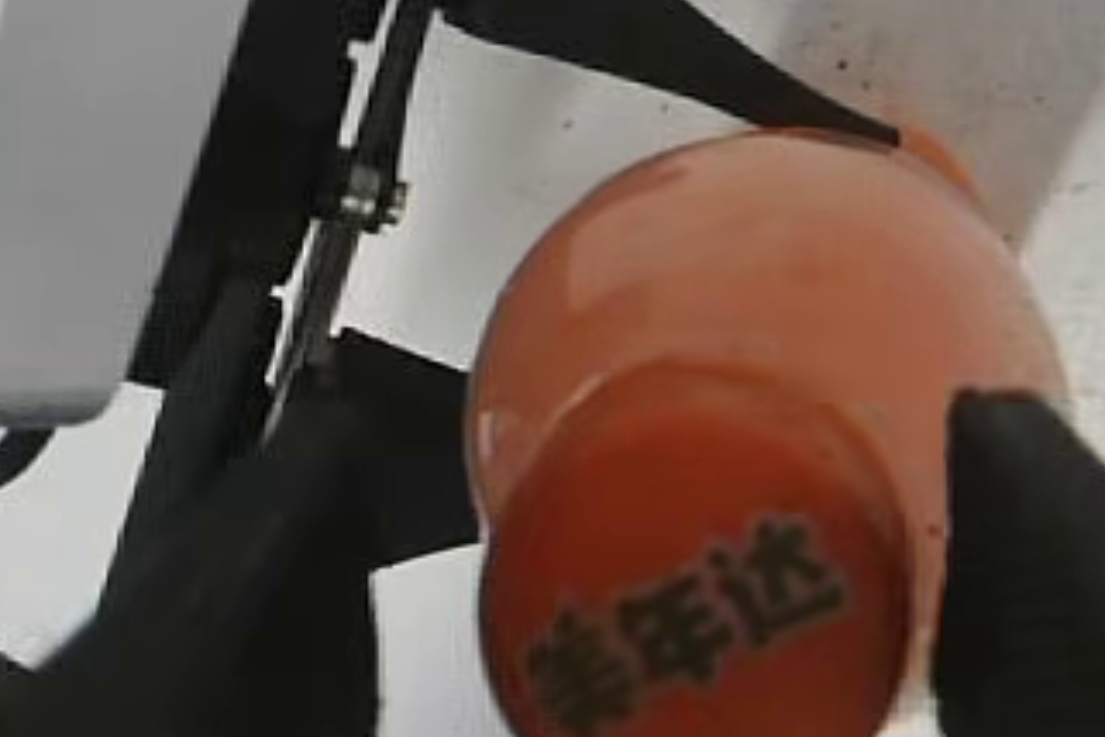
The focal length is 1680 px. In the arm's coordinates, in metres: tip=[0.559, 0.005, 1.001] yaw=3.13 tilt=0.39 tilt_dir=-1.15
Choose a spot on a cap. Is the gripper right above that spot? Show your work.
Cap: pixel (700, 638)
Spot straight below the gripper: (658, 529)
Error right in the picture ≈ 0.004 m
Error up in the picture ≈ -0.004 m
Picture right, in the arm's axes = (cos(yaw), sin(yaw)) = (cos(3.13), sin(3.13)) = (-1.000, 0.012)
Picture up, in the arm's axes = (-sin(yaw), cos(yaw)) = (-0.012, -1.000)
Move = error right · picture right + error up · picture up = 0.004 · (-1.000, 0.012) + (-0.004) · (-0.012, -1.000) = (-0.004, 0.004) m
Target = tip + move = (0.559, 0.005) + (-0.004, 0.004) = (0.555, 0.009) m
Length of the move = √((-0.004)² + 0.004²) = 0.006 m
Lined up (within 0.02 m)? 0.006 < 0.02, so yes
